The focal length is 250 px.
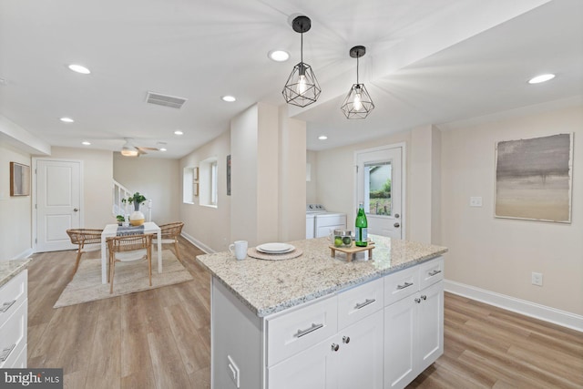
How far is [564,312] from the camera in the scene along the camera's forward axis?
2.49 metres

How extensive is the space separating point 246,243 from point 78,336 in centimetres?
202

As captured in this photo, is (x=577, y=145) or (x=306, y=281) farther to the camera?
(x=577, y=145)

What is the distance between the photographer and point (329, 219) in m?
4.70

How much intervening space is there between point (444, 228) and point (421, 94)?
201 cm

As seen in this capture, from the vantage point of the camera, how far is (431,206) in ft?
10.5

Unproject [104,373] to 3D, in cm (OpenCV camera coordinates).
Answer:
(-136, 130, 182)

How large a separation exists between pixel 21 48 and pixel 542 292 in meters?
5.11

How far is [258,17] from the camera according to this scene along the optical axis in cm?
152

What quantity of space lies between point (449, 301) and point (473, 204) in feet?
4.03

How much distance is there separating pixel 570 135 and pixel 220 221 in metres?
4.61

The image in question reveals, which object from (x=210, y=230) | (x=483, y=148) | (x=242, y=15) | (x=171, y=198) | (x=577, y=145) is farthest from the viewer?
(x=171, y=198)

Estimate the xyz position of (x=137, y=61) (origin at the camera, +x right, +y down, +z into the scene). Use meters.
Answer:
(-1.24, -1.07, 2.02)

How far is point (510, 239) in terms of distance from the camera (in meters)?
2.84

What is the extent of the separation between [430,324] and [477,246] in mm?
1882

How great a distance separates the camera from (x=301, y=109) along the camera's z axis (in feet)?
8.79

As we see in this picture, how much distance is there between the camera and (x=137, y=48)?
1844 millimetres

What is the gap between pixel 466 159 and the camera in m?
3.17

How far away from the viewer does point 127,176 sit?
23.0ft

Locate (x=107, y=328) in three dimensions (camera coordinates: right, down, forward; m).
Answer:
(-1.77, 1.29, 2.42)

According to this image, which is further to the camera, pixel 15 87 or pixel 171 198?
pixel 171 198

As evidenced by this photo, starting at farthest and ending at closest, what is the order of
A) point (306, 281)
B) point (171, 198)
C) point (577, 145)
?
point (171, 198) > point (577, 145) > point (306, 281)

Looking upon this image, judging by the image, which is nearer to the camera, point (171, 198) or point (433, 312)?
point (433, 312)
